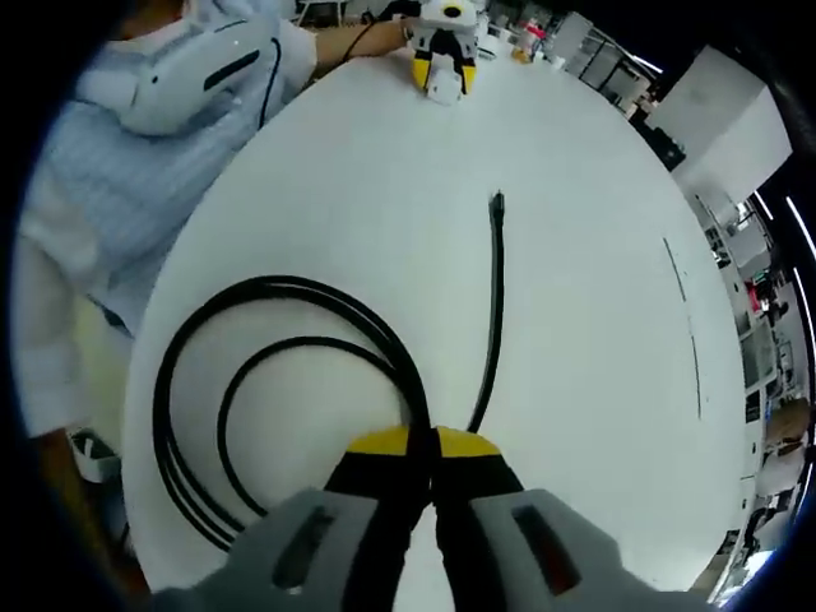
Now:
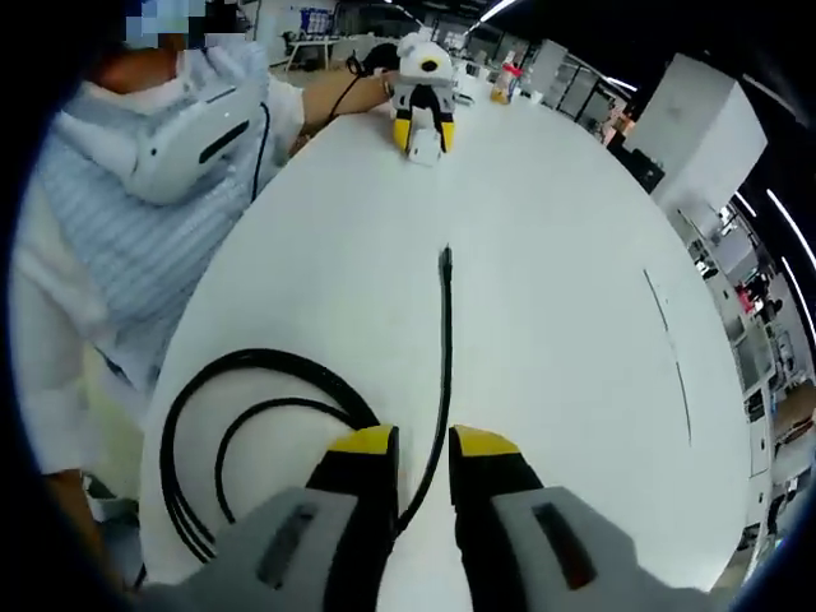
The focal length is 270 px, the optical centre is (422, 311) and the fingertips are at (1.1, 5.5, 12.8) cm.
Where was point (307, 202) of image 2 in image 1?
[319, 128]
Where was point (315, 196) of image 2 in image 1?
[327, 124]
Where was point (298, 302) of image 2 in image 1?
[309, 232]
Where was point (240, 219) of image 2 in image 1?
[245, 147]
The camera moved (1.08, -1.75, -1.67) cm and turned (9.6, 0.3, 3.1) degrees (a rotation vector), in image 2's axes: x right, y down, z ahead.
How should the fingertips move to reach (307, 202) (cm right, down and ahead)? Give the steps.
Same point in image 1: (319, 128)
Lens distortion: too large to triangulate
Estimated depth ≈ 23.8 cm
Right of the camera ≈ -11.5 cm
Down from the camera ≈ -11.0 cm
From the fingertips = (right, down, depth) - fingertips = (-11.5, -11.0, 23.8) - (1.1, 5.5, 12.8) = (-12.6, -16.5, 11.0) cm
Between the fingers? no
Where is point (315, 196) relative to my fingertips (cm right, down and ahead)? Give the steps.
Same point in image 1: (327, 124)
Lens distortion: too large to triangulate
Estimated depth ≈ 24.5 cm
Right of the camera ≈ -11.1 cm
Down from the camera ≈ -11.8 cm
From the fingertips = (right, down, depth) - fingertips = (-11.1, -11.8, 24.5) - (1.1, 5.5, 12.8) = (-12.2, -17.3, 11.7) cm
Between the fingers? no
